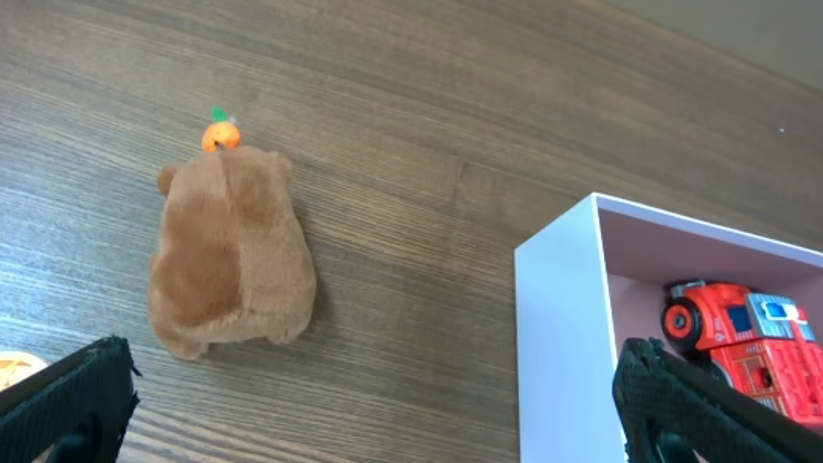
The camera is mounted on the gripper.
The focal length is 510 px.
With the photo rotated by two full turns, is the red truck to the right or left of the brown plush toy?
Right.

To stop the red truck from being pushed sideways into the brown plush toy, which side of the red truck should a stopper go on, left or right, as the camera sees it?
Left.

